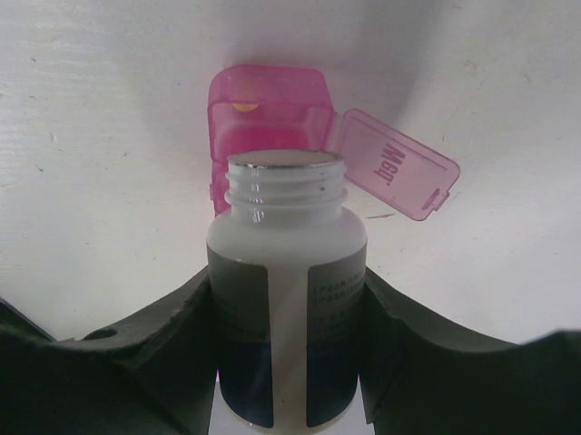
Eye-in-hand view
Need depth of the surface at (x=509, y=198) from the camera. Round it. about 20 cm
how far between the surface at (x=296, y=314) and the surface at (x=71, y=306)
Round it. about 24 cm
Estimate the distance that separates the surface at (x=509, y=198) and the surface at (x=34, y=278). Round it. about 29 cm
